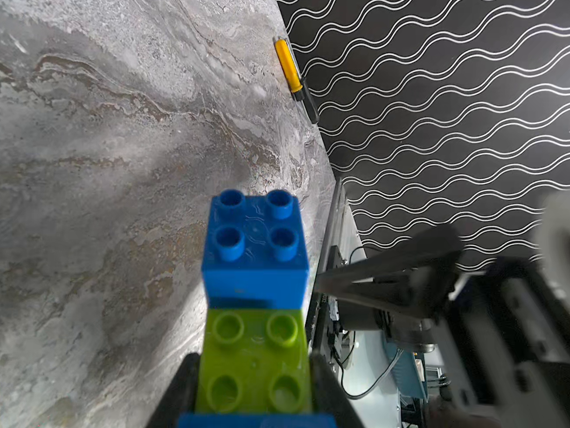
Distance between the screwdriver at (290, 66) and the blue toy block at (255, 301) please Around 431 millimetres.
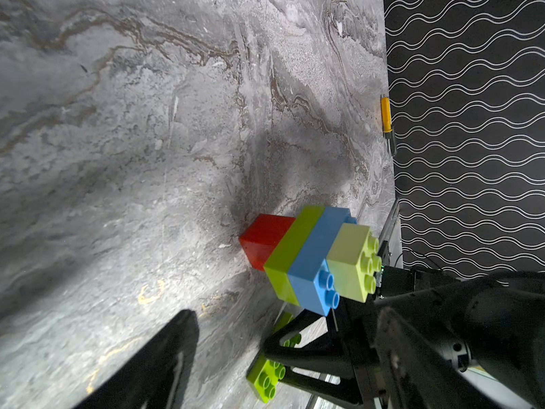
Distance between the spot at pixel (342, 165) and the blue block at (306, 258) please Around 234 millimetres.
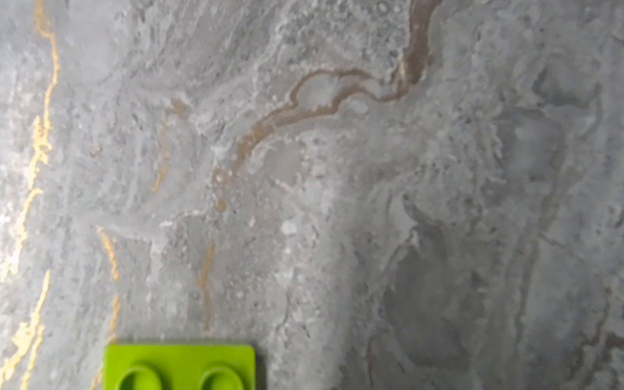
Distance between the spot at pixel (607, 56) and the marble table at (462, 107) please Around 38 millimetres.
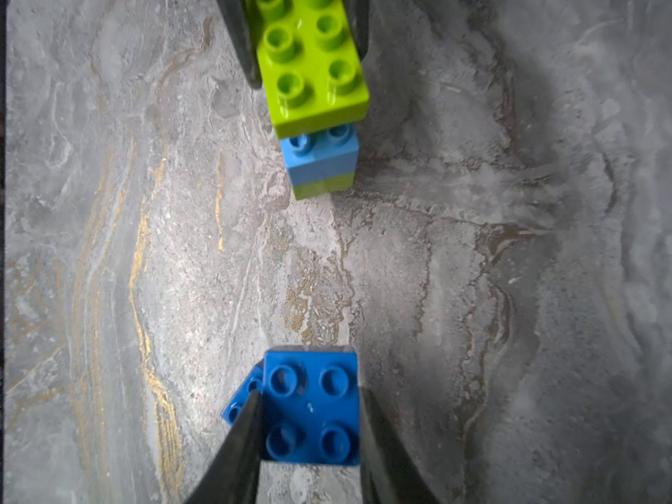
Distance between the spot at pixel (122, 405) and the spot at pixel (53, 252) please Around 109 millimetres.
